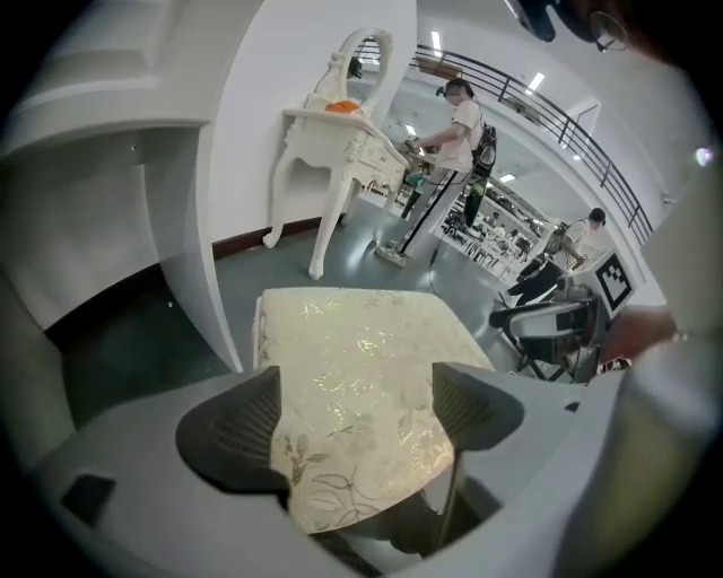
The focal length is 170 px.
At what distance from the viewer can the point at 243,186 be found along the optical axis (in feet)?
2.06

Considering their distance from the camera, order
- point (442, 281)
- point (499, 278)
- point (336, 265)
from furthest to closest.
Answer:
1. point (499, 278)
2. point (442, 281)
3. point (336, 265)

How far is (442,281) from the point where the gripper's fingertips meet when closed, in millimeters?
1719

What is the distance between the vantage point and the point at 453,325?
26.8 centimetres

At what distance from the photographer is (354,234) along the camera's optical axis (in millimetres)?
1609

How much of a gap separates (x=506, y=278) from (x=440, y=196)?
3358mm

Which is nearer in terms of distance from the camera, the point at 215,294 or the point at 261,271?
the point at 215,294

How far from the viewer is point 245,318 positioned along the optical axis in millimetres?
583

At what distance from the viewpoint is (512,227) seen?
8.980 feet

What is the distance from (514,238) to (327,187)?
3853 millimetres

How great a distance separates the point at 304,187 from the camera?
99.4cm

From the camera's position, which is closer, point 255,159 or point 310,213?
point 255,159

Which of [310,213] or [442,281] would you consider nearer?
[310,213]

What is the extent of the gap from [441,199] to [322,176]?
85.9 centimetres

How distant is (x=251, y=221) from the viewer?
0.79 m

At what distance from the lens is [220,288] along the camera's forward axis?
61.7 centimetres

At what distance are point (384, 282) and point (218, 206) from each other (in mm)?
1033

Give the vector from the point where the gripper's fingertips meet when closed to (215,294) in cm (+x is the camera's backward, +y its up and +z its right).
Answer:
(-11.9, 4.3, -24.5)

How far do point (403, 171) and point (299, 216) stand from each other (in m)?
0.86

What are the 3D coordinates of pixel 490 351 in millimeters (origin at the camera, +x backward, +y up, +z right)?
(-1074, -489, 993)

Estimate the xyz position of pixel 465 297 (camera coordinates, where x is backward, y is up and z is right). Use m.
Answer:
(-1.593, -0.099, 1.083)

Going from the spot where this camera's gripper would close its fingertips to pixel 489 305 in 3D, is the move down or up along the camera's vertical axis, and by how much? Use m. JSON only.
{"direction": "down", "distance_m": 0.155}

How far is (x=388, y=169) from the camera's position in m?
0.93

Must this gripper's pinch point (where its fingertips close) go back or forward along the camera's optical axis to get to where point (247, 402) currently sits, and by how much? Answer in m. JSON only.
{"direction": "back", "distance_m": 0.060}

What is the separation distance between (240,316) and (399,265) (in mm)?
1229

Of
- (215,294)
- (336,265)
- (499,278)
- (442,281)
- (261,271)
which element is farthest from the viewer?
(499,278)

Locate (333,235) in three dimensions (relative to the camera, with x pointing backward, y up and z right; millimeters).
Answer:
(-1407, 448, -229)
